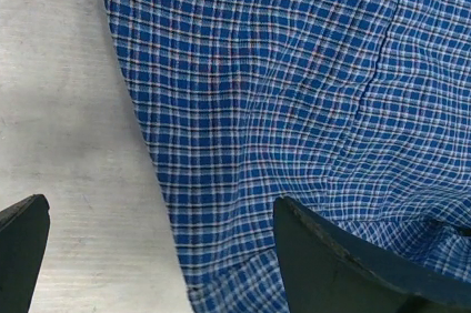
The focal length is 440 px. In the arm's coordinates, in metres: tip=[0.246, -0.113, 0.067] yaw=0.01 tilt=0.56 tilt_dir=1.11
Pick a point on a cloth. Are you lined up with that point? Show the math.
Cloth: pixel (323, 41)
Spot straight below the gripper: (134, 148)
Error right in the image ≈ 0.084 m
Error up in the image ≈ 0.046 m
Image right, in the arm's axes = (cos(yaw), sin(yaw)) = (cos(0.01), sin(0.01)) = (1.000, 0.010)
Image up, in the arm's axes = (-sin(yaw), cos(yaw)) = (-0.010, 1.000)
Move = error right × image right + error up × image up = 0.084 × (1.000, 0.010) + 0.046 × (-0.010, 1.000) = (0.084, 0.047) m
New position = tip + move = (0.246, -0.113) + (0.084, 0.047) = (0.330, -0.066) m
Length of the move = √(0.084² + 0.047²) = 0.096 m
Lined up (within 0.02 m)? 0.096 ≥ 0.02, so no
